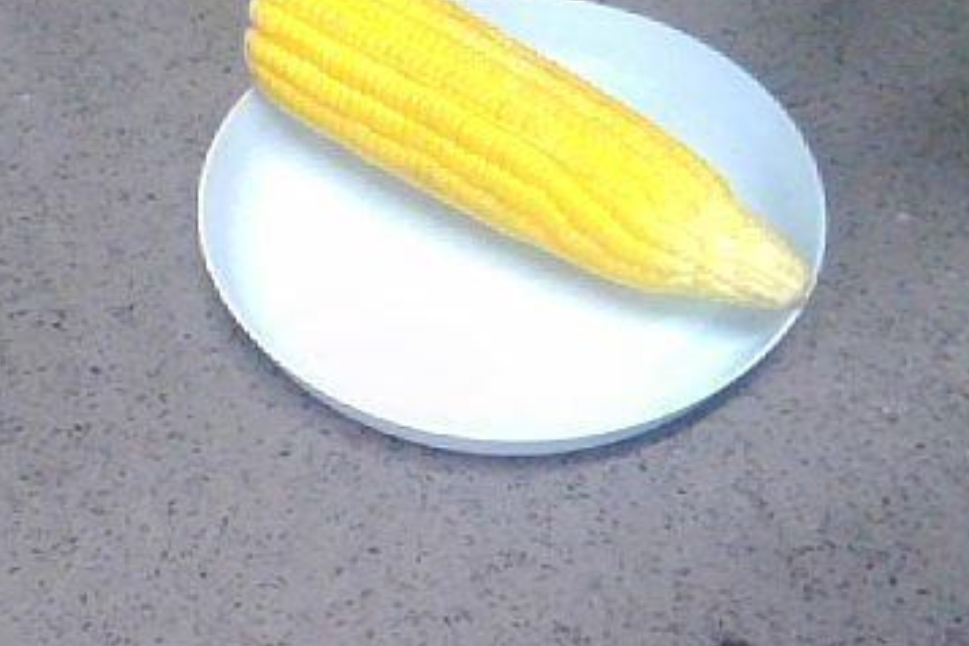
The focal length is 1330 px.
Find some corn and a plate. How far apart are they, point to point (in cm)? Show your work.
Corn: at (356, 50), depth ≈ 38.1 cm
Plate: at (460, 337), depth ≈ 38.1 cm
Difference across the image ≈ 8.7 cm
Depth difference = 38.1 - 38.1 = 0.0 cm
Total distance = √(difference across the image² + depth difference²) = √(8.7² + 0.0²) = 8.7 cm
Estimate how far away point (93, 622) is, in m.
0.340
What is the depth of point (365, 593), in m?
0.340
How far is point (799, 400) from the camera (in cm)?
36.7
